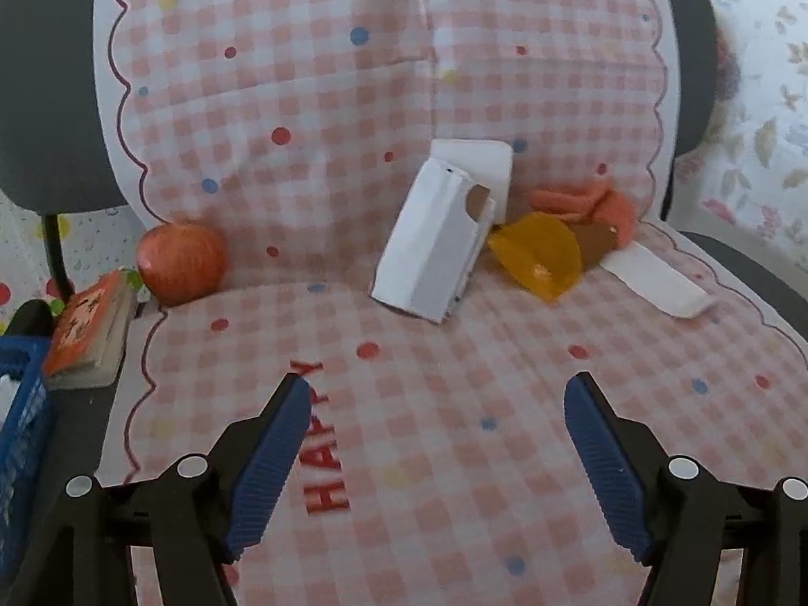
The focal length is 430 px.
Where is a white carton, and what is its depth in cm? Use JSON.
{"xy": [438, 243], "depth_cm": 33.4}
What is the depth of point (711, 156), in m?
0.62
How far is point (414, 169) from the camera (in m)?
0.38
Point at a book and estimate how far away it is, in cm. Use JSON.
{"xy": [91, 329], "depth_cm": 24.1}
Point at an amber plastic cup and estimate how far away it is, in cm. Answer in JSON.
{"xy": [535, 254], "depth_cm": 35.9}
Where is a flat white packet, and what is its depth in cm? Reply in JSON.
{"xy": [660, 281], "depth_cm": 38.4}
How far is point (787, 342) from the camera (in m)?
0.30
